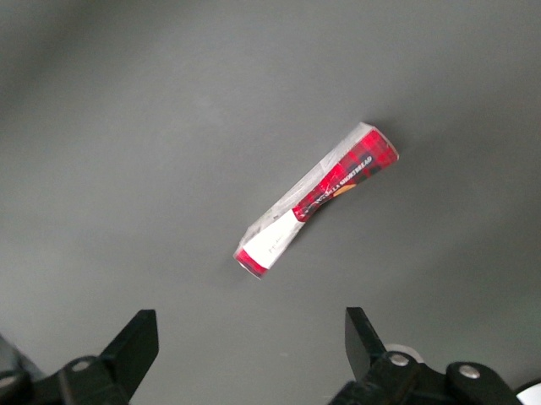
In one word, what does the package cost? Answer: Unknown
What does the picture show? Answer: It shows a red and white package on a grey surface, with black gripper parts along the bottom edge.
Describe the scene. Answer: A small, elongated package with red plaid and white areas lies diagonally on a plain grey surface. Two black gripper fingers with visible screws reach in from the bottom of the view. The rest of the surface is mostly bare, with soft shadows.
Estimate the distance between the camera and the object seen at (268, 242). Answer in a sentence. Answer: It's about 358 mm away.
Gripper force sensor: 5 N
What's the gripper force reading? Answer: 5 N
Find the true width of the object seen at (268, 242). Tell me briefly. Answer: Close to 33 mm.
